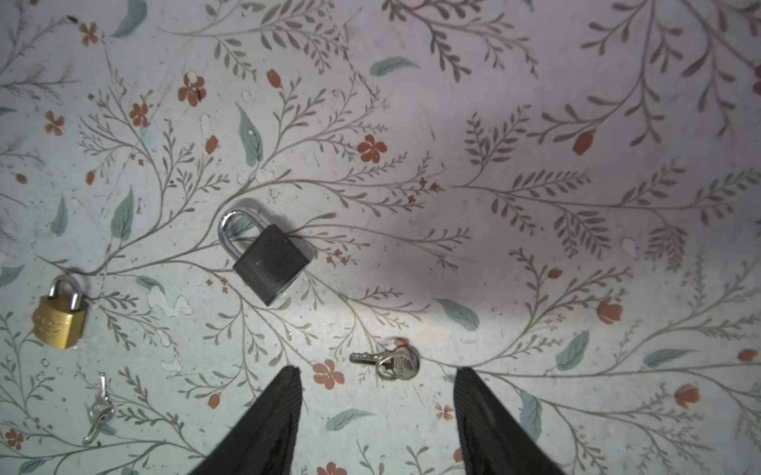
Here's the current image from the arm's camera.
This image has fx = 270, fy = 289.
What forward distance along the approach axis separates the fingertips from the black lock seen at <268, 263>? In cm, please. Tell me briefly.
About 5.7 centimeters.
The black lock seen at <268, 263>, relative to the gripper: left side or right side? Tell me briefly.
The black lock seen at <268, 263>? left.
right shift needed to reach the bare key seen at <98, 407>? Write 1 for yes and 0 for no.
0
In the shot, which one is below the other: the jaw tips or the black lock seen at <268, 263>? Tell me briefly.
In the shot, the jaw tips are below the black lock seen at <268, 263>.
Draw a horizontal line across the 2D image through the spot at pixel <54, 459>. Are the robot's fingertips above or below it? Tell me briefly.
In the 2D image, the robot's fingertips are above the spot at pixel <54, 459>.
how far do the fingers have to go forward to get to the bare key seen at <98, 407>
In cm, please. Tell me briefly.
Around 5.1 centimeters to go.
